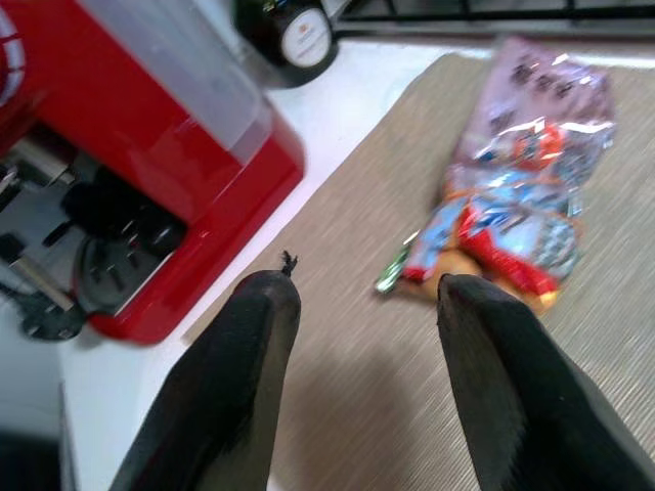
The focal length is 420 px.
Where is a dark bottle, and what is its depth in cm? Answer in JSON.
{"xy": [290, 31], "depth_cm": 42.1}
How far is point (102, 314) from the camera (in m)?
0.355
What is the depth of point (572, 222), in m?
0.199
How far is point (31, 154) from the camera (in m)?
0.267
